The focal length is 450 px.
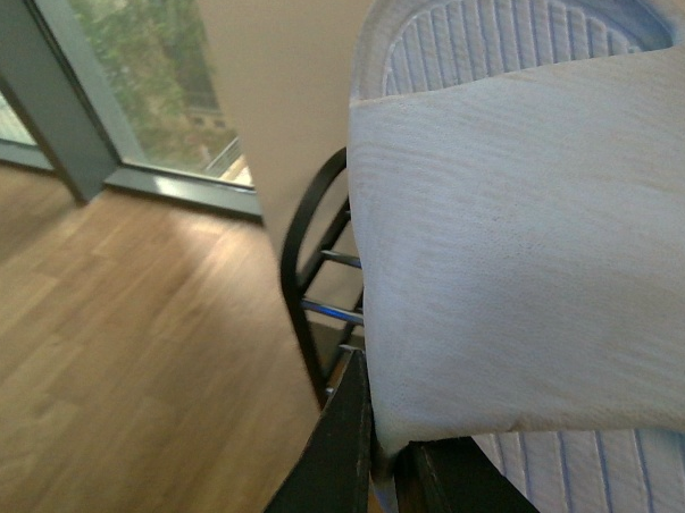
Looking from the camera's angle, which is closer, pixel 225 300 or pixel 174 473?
pixel 174 473

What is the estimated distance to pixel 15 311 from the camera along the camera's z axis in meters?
1.210

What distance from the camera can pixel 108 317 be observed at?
3.749 ft

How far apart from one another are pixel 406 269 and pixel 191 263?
1.229 meters

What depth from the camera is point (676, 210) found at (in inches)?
3.03

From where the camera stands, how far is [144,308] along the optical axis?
3.752 ft

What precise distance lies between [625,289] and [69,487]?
1069 mm

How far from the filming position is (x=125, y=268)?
126.0 centimetres

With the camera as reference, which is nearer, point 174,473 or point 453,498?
point 453,498

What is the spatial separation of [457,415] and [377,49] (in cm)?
10.7

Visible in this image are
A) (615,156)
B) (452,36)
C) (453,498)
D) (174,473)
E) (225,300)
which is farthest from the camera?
(225,300)

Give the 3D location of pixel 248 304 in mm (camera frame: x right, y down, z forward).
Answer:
(-228, 117, 1097)

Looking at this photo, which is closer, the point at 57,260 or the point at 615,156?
the point at 615,156

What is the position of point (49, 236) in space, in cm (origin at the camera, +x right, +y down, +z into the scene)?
(-92.3, -6.3, 141.9)

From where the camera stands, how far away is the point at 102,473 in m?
0.865

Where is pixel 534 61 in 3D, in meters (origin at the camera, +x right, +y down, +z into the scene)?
(0.056, -0.057, 0.131)

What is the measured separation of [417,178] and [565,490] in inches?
2.70

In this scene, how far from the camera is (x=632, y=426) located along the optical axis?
0.065m

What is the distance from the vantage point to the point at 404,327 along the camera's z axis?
0.075m

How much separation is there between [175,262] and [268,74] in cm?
87.5

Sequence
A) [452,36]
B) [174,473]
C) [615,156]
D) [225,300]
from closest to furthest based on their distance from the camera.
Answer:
[615,156], [452,36], [174,473], [225,300]

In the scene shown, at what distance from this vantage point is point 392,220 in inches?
3.27

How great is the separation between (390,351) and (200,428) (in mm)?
922
